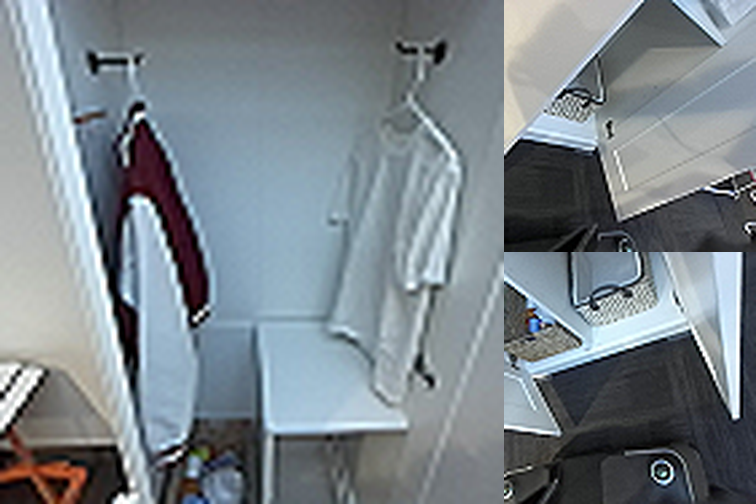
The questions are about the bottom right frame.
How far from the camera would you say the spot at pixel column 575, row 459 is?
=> 76.4 cm
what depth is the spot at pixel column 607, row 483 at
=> 64.8 cm
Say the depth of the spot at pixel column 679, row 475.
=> 58.9 cm
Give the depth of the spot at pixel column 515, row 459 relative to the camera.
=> 110.2 cm
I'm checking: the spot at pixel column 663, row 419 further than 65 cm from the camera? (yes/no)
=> yes
